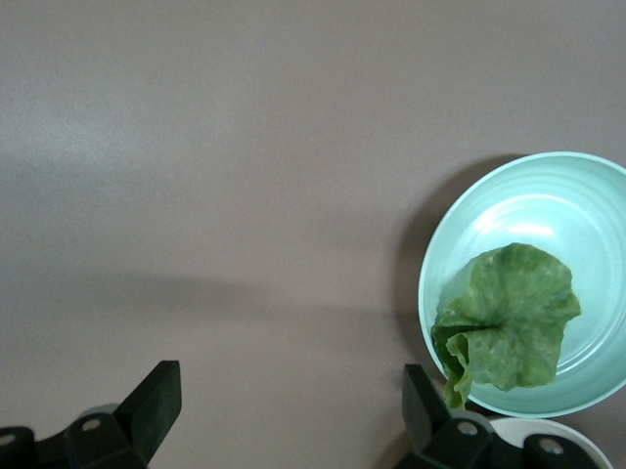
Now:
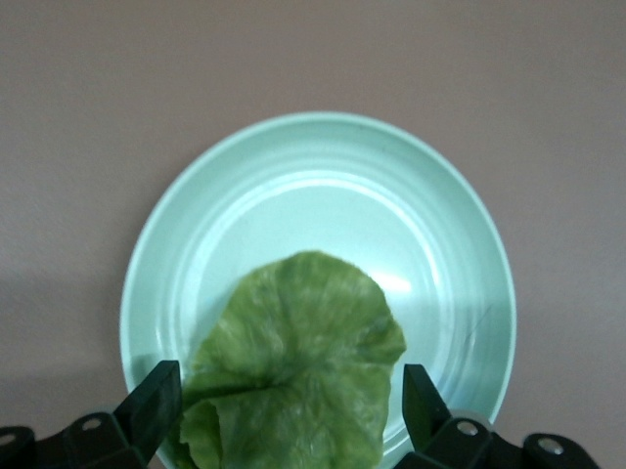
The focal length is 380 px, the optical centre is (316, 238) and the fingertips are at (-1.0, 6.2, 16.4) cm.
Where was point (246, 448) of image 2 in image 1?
[479, 362]
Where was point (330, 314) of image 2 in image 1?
[534, 288]
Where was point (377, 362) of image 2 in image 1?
[555, 319]
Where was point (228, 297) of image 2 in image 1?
[469, 273]
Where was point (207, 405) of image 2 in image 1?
[461, 336]
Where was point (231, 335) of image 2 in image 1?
[473, 297]
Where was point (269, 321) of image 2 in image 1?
[489, 288]
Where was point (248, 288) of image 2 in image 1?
[479, 267]
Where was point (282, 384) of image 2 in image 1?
[494, 326]
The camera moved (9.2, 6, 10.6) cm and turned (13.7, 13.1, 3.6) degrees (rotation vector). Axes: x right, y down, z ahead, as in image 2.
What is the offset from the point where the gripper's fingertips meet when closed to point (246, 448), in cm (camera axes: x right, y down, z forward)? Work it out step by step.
Match in image 1: (479, 362)
Lens distortion: small
Corrected for the turn = (479, 362) rotated by (-13.7, -13.1, -3.6) degrees = (406, 451)
Shift in x = 406 - 246 = 160 px
Pixels from centre = 406 - 316 = 90 px
Depth = (focal length * move right - pixels from centre * move ahead) / shift = (380 * 9.2 - 90 * 10.6) / 160 = (3496 - 954) / 160 = 2542 / 160 = 15.9 cm
Right of the camera = (x - centre x) * depth / focal length = (246 - 316) * 15.9 / 380 = -2.9 cm
Down from the camera = (y - centre y) * depth / focal length = (448 - 238) * 15.9 / 380 = 8.8 cm
From the fingertips = (right, down, depth) - fingertips = (-2.9, 8.8, 15.9) - (-1.0, 6.2, 16.4) = (-1.9, 2.6, -0.5) cm
Between the fingers? no
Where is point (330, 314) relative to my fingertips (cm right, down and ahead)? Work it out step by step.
Match in image 1: (534, 288)
Lens distortion: small
Corrected for the turn = (534, 288) rotated by (-13.7, -13.1, -3.6) degrees = (444, 365)
Shift in x = 444 - 330 = 114 px
Pixels from centre = 444 - 316 = 128 px
Depth = (focal length * move right - pixels from centre * move ahead) / shift = (380 * 9.2 - 128 * 10.6) / 114 = (3496 - 1356.8) / 114 = 2139.2 / 114 = 18.8 cm
Right of the camera = (x - centre x) * depth / focal length = (330 - 316) * 18.8 / 380 = 0.7 cm
Down from the camera = (y - centre y) * depth / focal length = (314 - 238) * 18.8 / 380 = 3.8 cm
From the fingertips = (right, down, depth) - fingertips = (0.7, 3.8, 18.8) - (-1.0, 6.2, 16.4) = (1.7, -2.4, 2.4) cm
Between the fingers? no
